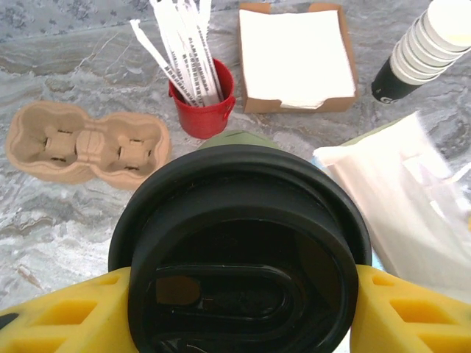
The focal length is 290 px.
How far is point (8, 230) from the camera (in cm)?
46.7
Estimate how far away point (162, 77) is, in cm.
56.2
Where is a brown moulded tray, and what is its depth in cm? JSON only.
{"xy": [56, 143], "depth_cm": 43.3}
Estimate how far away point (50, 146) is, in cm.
43.0
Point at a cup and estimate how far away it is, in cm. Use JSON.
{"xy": [202, 121], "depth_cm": 47.0}
